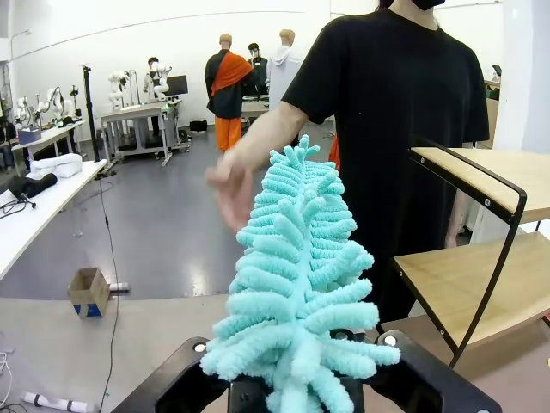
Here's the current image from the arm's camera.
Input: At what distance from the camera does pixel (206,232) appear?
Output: Roughly 258.3 cm
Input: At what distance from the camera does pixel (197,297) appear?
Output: Roughly 187.9 cm
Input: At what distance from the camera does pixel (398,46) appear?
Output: Roughly 58.8 cm
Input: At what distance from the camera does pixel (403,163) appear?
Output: Roughly 65.5 cm
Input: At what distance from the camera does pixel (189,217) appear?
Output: Roughly 283.7 cm
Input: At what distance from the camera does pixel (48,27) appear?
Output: Roughly 419.3 cm
